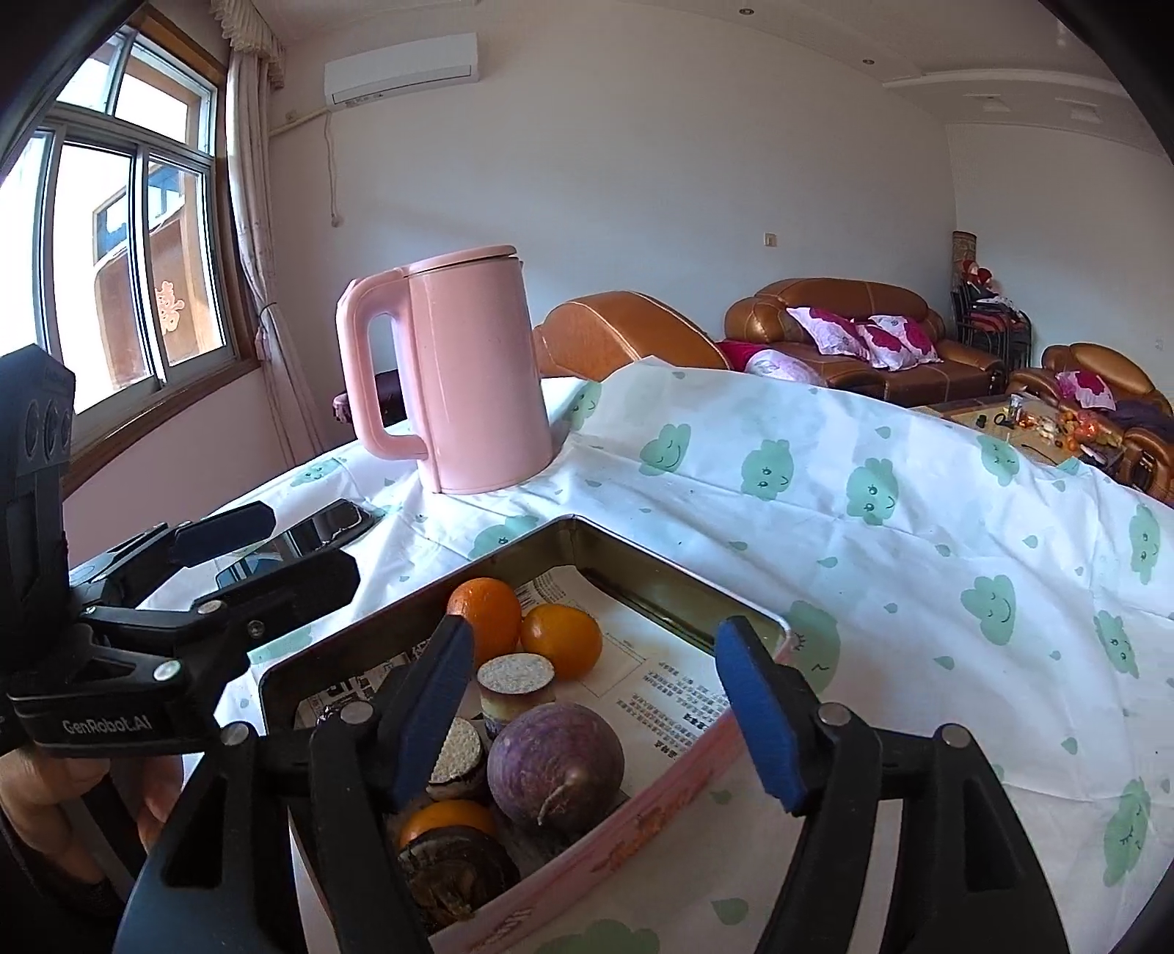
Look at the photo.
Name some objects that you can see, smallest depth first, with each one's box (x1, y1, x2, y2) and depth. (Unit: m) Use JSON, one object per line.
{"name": "purple turnip", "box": [488, 702, 624, 834], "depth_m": 0.124}
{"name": "orange fruit", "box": [398, 800, 497, 849], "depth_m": 0.129}
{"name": "orange fruit", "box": [521, 604, 602, 680], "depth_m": 0.200}
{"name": "orange fruit", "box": [447, 578, 522, 672], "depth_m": 0.203}
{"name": "rectangular metal tray", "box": [260, 517, 790, 954], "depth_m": 0.219}
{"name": "pink electric kettle", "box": [337, 246, 553, 494], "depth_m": 0.365}
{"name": "pink floral pillow", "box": [745, 349, 824, 386], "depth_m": 1.326}
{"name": "brown leather sofa", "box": [533, 291, 729, 381], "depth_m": 1.396}
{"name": "pink floral pillow", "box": [787, 307, 870, 362], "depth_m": 2.031}
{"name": "pink floral pillow", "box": [856, 321, 919, 371], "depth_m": 2.074}
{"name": "brown leather sofa", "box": [725, 278, 1006, 407], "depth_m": 2.119}
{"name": "pink floral pillow", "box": [870, 316, 942, 364], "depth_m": 2.240}

